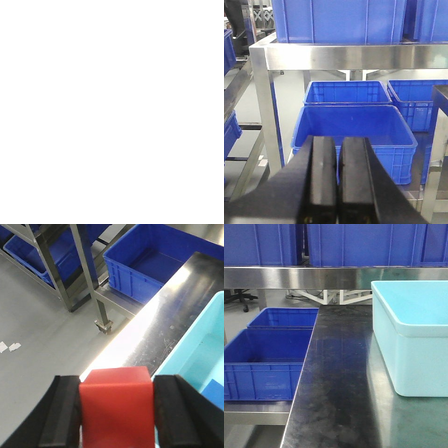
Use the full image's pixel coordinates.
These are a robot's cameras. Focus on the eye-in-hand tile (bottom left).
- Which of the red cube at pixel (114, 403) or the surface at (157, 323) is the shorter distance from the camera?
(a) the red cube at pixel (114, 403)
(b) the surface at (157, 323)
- (a)
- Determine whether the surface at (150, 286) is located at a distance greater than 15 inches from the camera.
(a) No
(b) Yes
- (b)
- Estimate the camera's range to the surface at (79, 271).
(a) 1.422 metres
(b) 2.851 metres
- (a)
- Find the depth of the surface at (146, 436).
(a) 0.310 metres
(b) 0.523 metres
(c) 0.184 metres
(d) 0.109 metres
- (d)
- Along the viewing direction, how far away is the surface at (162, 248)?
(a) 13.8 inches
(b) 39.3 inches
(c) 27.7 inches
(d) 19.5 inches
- (b)
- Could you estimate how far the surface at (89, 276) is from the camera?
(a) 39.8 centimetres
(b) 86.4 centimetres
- (b)
